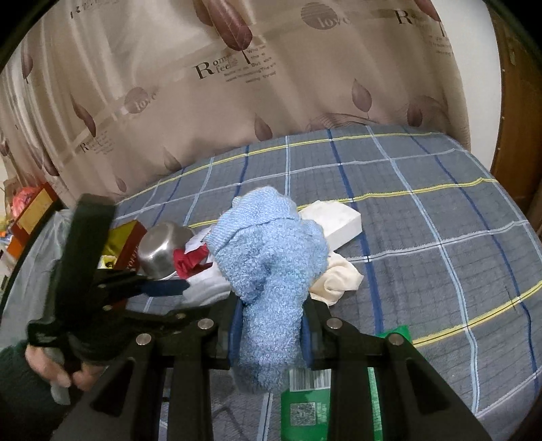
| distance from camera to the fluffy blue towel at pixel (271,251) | 102 millimetres |
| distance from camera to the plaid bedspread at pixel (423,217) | 232 millimetres |
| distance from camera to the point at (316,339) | 72 millimetres |
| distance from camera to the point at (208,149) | 528 millimetres |
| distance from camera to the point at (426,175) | 282 millimetres |
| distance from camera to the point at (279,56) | 341 millimetres |
